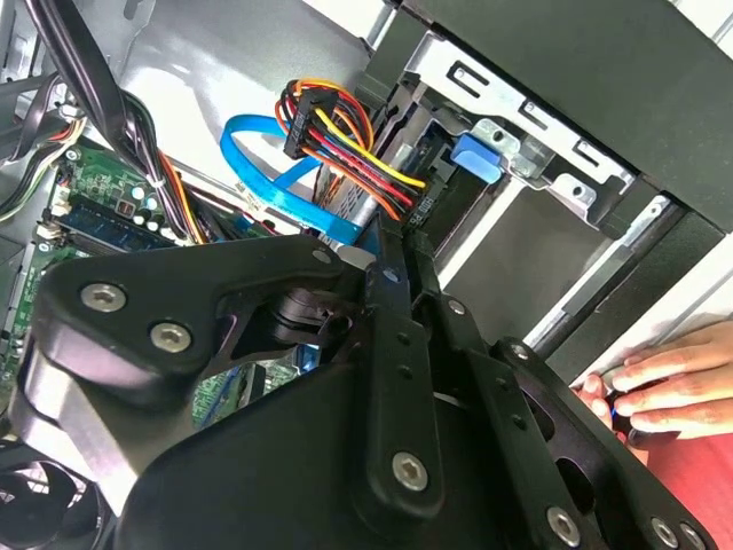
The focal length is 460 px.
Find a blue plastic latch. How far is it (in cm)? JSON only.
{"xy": [472, 155], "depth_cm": 14.4}
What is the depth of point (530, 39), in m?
0.118
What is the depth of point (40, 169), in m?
0.274
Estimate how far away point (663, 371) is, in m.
0.379
